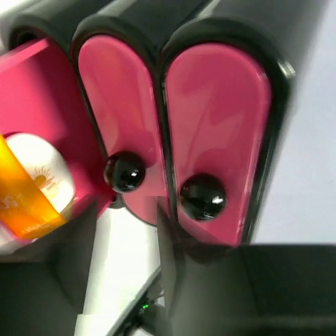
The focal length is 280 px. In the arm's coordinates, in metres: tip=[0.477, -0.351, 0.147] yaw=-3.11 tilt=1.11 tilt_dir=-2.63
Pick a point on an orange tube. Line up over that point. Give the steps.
Orange tube: pixel (2, 182)
Going straight down, the gripper lands at: (30, 171)
Error right in the picture: about -0.020 m
Error up in the picture: about 0.000 m
Picture right, in the arm's axes = (cos(yaw), sin(yaw)) = (cos(-3.11), sin(-3.11)) = (-1.000, -0.032)
Picture up, in the arm's axes = (-sin(yaw), cos(yaw)) = (0.032, -1.000)
Move = error right * picture right + error up * picture up = -0.020 * (-1.000, -0.032) + 0.000 * (0.032, -1.000) = (0.020, 0.001) m
Target = tip + move = (0.477, -0.351) + (0.020, 0.001) = (0.497, -0.350) m
Distance to move = sqrt(0.020^2 + 0.001^2) = 0.02002 m
Lined up before the move (within 0.02 m)? 0.02002 >= 0.02, so no
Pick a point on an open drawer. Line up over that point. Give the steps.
Open drawer: pixel (37, 77)
Going straight down, the gripper lands at: (30, 171)
Error right in the picture: about 0.037 m
Error up in the picture: about 0.054 m
Picture right, in the arm's axes = (cos(yaw), sin(yaw)) = (cos(-3.11), sin(-3.11)) = (-1.000, -0.032)
Picture up, in the arm's axes = (-sin(yaw), cos(yaw)) = (0.032, -1.000)
Move = error right * picture right + error up * picture up = 0.037 * (-1.000, -0.032) + 0.054 * (0.032, -1.000) = (-0.035, -0.055) m
Target = tip + move = (0.477, -0.351) + (-0.035, -0.055) = (0.442, -0.406) m
Distance to move = sqrt((-0.035)^2 + (-0.055)^2) = 0.065 m
Lined up before the move (within 0.02 m)? 0.065 >= 0.02, so no
